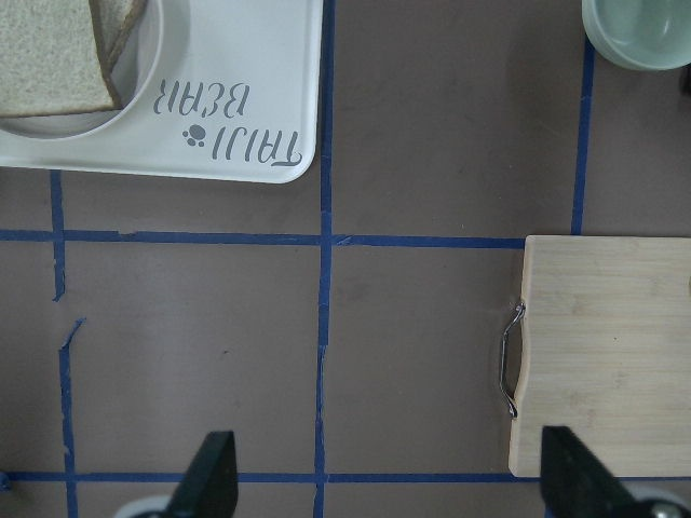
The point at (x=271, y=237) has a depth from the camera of 18.4 in.
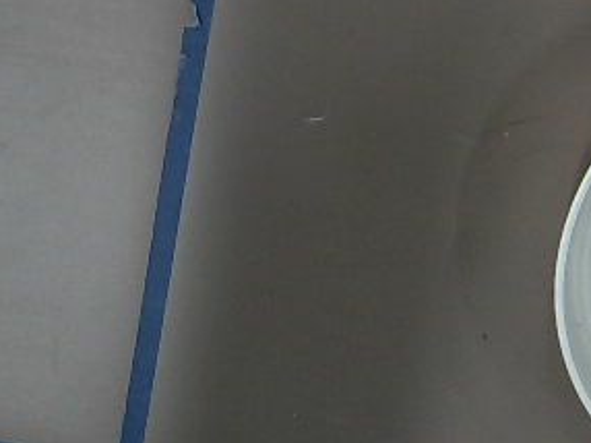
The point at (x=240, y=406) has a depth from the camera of 16.2 in.
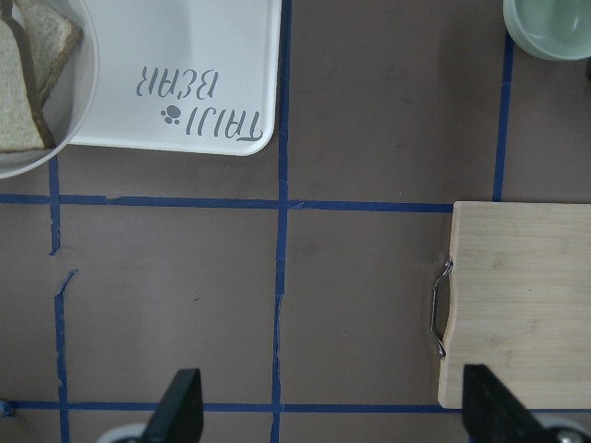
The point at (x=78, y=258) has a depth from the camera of 18.4 in.
